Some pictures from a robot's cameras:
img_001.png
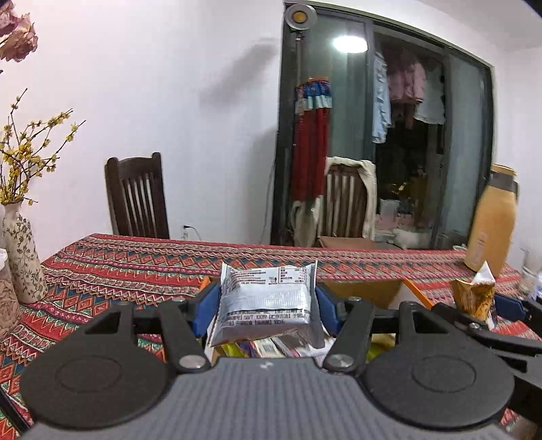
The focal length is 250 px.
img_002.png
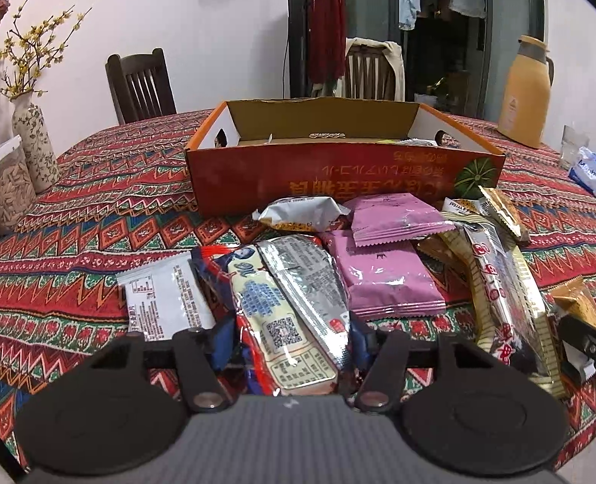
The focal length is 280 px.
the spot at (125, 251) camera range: 9 inches.
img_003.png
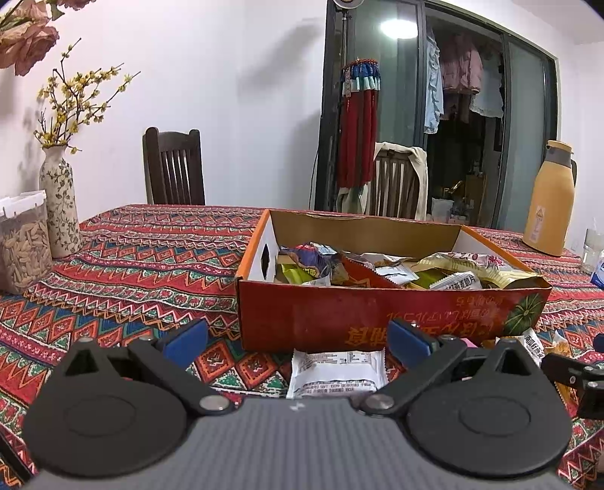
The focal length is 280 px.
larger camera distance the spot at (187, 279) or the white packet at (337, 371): The spot at (187, 279).
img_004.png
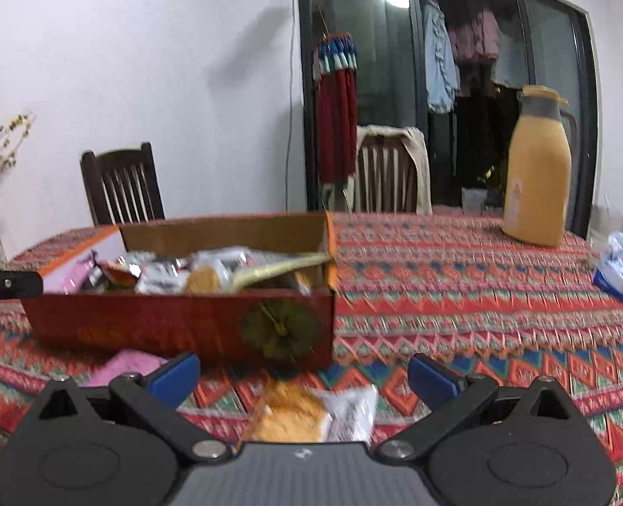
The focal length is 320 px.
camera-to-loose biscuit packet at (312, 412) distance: 7 inches.
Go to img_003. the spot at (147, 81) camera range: 27 inches.
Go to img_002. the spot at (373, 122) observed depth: 17 inches.
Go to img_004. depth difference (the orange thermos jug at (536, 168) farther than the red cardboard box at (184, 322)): 10 inches.
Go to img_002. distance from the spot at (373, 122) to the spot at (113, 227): 16 inches.
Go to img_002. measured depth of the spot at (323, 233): 9 inches.
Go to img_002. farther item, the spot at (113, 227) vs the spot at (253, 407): The spot at (113, 227).
